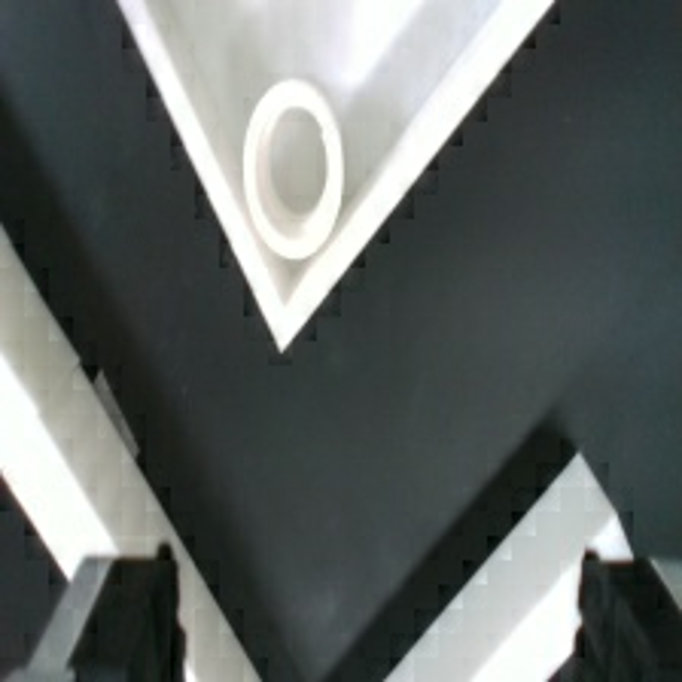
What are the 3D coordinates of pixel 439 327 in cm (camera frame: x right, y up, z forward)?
(3.9, 0.2, 19.9)

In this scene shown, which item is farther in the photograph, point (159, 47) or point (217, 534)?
point (217, 534)

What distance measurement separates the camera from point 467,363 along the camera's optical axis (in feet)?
0.662

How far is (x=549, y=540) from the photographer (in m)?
0.199

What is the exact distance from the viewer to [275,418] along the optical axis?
204 mm

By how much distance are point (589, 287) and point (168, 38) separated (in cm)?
16.8

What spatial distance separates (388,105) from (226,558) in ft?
0.427

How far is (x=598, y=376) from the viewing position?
8.08 inches

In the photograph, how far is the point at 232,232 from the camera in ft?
0.521

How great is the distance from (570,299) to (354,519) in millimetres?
105

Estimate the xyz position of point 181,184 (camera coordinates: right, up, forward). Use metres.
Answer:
(-0.064, 0.033, 0.186)

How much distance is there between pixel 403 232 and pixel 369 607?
0.325ft

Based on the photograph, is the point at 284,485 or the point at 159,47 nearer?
the point at 159,47

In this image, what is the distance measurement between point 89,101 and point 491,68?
144mm

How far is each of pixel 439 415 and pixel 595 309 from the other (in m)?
0.068

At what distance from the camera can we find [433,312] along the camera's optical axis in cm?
19.8

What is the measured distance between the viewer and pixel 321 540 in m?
0.215

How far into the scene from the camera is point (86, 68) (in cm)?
17.8

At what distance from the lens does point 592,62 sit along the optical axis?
0.602 feet

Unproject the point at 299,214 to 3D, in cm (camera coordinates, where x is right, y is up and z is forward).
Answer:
(-1.7, 2.6, 18.0)
